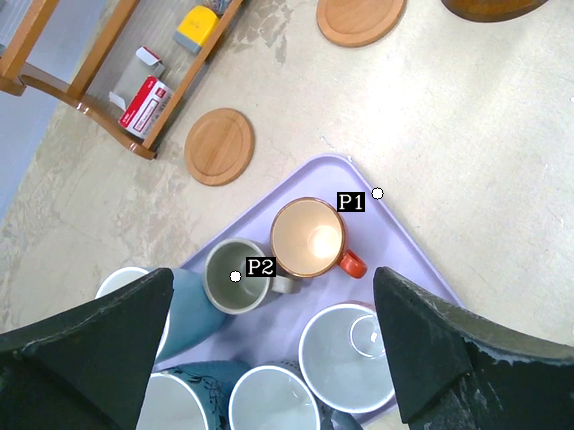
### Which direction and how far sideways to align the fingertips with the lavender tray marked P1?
3.5 in to the right

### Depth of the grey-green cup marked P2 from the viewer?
13.6 in

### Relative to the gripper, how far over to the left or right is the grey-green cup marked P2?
1.8 in to the left

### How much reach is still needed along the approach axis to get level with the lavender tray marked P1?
6.0 in

